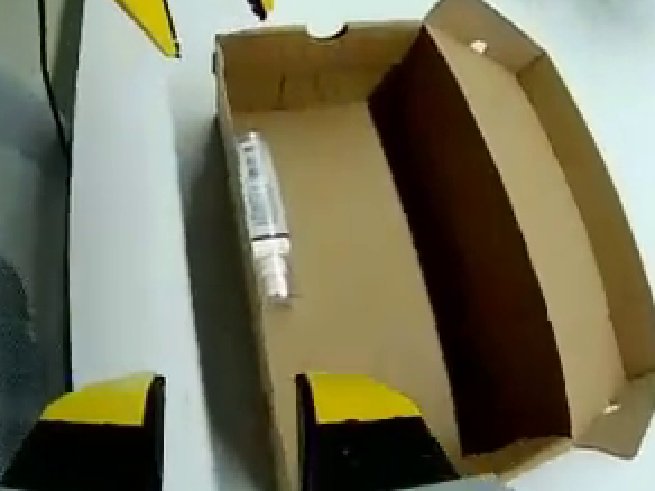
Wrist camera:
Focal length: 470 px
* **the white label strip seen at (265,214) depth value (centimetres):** 30
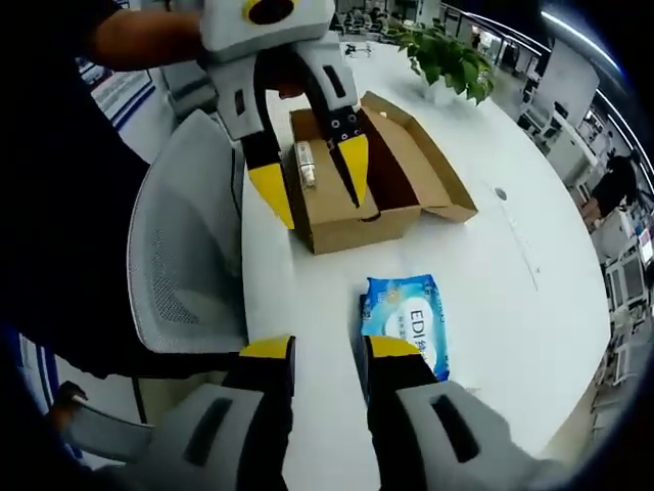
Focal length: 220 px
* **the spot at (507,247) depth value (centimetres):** 34
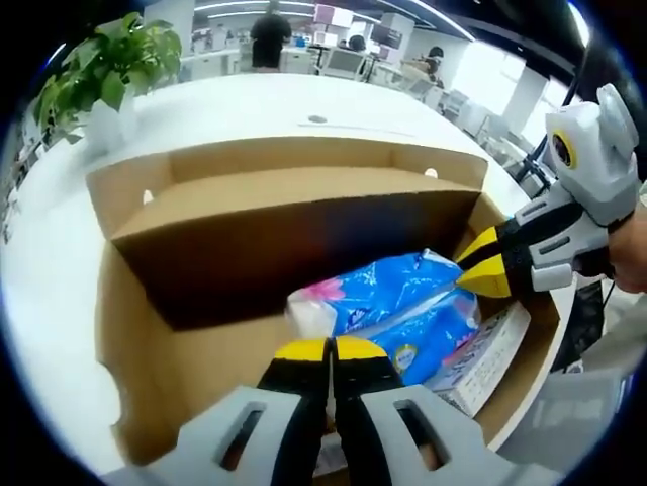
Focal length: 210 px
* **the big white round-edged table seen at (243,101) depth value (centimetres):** 40
